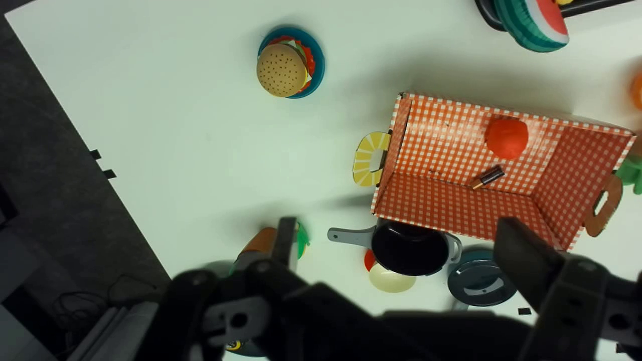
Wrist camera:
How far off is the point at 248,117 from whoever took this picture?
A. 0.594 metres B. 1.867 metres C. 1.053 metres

A. 0.594 metres

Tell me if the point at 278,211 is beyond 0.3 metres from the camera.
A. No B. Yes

B. Yes

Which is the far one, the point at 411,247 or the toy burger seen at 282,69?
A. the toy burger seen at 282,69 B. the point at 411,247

B. the point at 411,247

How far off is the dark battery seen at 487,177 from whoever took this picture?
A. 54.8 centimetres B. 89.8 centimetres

A. 54.8 centimetres

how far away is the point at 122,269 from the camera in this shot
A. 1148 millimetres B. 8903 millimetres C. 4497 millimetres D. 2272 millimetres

D. 2272 millimetres

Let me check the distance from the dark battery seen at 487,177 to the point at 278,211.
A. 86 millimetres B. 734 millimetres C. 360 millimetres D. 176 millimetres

C. 360 millimetres

